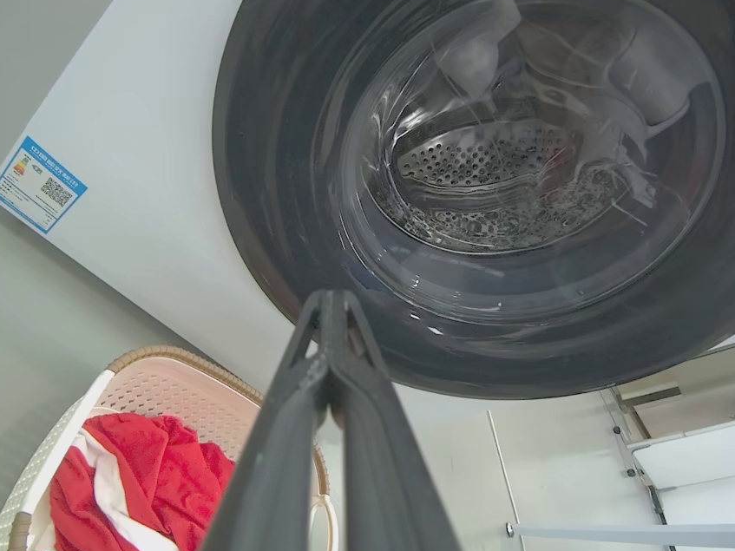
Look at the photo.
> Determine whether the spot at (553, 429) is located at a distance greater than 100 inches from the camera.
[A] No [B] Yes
A
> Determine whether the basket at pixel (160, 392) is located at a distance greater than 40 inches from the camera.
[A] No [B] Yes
A
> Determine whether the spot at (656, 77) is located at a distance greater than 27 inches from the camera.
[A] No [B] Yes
A
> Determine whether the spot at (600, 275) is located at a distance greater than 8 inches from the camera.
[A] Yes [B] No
A
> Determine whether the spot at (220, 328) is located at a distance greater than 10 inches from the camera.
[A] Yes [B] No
A
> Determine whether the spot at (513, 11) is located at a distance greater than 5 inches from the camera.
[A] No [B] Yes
B
